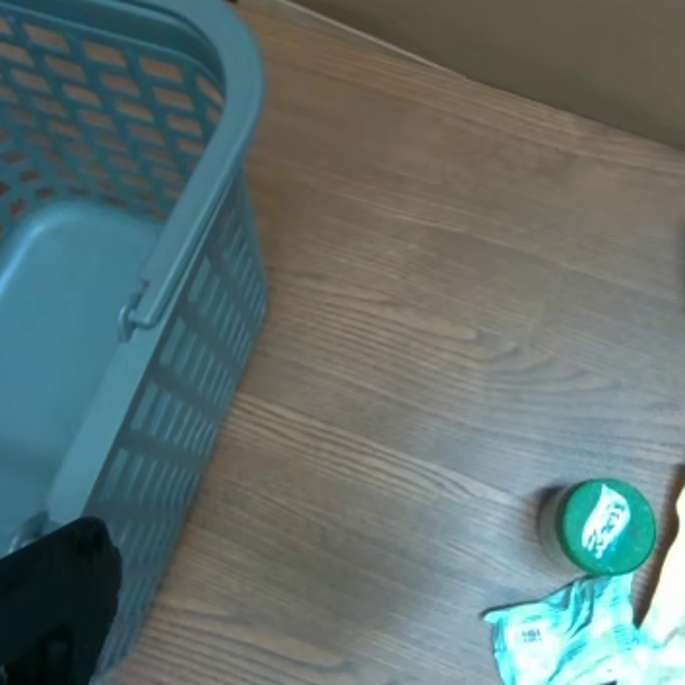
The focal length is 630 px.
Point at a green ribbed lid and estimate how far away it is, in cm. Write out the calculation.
Position in the image: (604, 519)
Opposite edges: (557, 526), (654, 526)
Span in the image = 654 - 557 = 97 px
Physical span ≈ 6.8 cm
Distance = focal length * physical span / span in the image = 630 * 6.8 / 97 = 44.2 cm
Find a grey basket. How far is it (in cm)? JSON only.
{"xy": [39, 293], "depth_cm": 53.1}
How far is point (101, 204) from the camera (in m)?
0.545
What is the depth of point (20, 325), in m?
0.522
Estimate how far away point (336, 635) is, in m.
0.482
